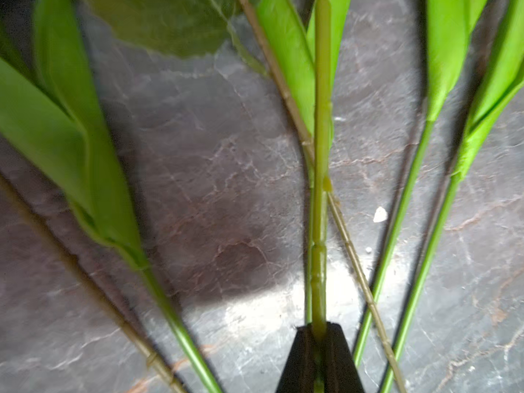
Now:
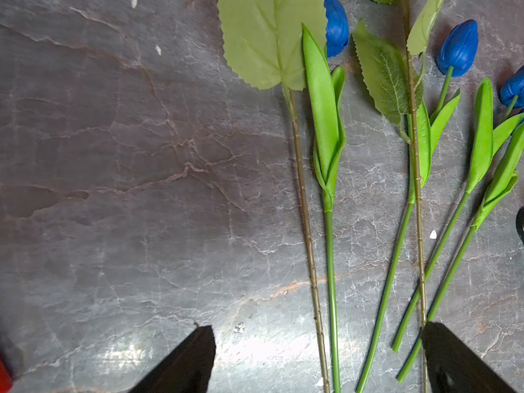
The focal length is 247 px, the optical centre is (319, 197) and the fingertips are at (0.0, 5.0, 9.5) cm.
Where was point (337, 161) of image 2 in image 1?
[115, 178]
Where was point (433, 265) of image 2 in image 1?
[390, 262]
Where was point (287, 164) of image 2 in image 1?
[30, 218]
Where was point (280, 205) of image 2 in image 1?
[54, 287]
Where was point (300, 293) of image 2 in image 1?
out of view
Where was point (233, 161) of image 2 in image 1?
out of view
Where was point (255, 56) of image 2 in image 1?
out of view
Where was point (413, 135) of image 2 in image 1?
[264, 57]
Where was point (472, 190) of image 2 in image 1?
[443, 108]
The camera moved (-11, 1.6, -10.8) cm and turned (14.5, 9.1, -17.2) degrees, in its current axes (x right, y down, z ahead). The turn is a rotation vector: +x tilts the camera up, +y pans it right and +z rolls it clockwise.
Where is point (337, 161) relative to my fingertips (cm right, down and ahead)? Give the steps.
Same point in image 1: (115, 178)
Lens distortion: small
With the camera's turn undone = (115, 178) rotated by (-14.5, -9.1, 17.2) degrees = (53, 167)
Shift in x = 53 - 337 = -284 px
Pixels from centre = 53 - 319 = -266 px
Depth = (focal length * move right - pixels from centre * move ahead) / shift = (247 * (-11) - (-266) * (-10.8)) / (-284) = (-2717 - 2872.8) / (-284) = -5589.8 / (-284) = 19.7 cm
Right of the camera ~ 1.4 cm
Down from the camera ~ -2.6 cm
Offset = (right, down, depth) - fingertips = (1.4, -2.6, 19.7) - (0.0, 5.0, 9.5) = (1.4, -7.6, 10.2) cm
If I closed now, would that point be between the fingertips? no
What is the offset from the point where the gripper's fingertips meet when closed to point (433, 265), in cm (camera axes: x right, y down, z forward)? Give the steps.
Same point in image 1: (390, 262)
Lens distortion: small
With the camera's turn undone = (390, 262) rotated by (-14.5, -9.1, 17.2) degrees = (321, 346)
Shift in x = 321 - 433 = -112 px
Pixels from centre = 321 - 319 = 2 px
Depth = (focal length * move right - pixels from centre * move ahead) / shift = (247 * (-11) - 2 * (-10.8)) / (-112) = (-2717 - (-21.6)) / (-112) = -2695.4 / (-112) = 24.1 cm
Right of the camera ~ 11.2 cm
Down from the camera ~ 6.2 cm
Offset = (right, down, depth) - fingertips = (11.2, 6.2, 24.1) - (0.0, 5.0, 9.5) = (11.2, 1.2, 14.6) cm
If I closed now, would that point be between the fingertips? no
